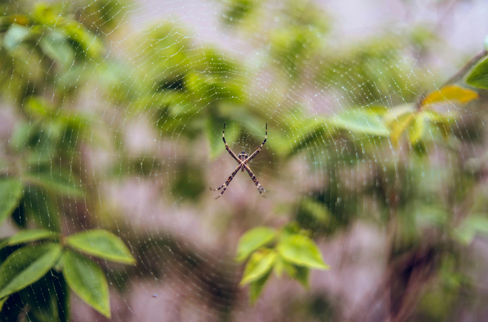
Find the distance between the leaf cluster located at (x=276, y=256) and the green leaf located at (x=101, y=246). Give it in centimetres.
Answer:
12.2 centimetres
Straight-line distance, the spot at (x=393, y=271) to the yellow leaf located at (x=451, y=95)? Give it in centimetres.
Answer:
19.6 centimetres
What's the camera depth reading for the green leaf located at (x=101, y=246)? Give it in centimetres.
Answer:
19.6 centimetres
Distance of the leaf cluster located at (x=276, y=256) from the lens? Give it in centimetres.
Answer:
22.9 centimetres
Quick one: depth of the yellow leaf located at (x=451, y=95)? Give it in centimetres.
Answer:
19.8 centimetres
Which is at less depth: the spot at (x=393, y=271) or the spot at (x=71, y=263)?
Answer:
the spot at (x=71, y=263)
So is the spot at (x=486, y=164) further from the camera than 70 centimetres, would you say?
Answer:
no
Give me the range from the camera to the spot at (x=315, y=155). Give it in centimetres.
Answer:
28.5 centimetres
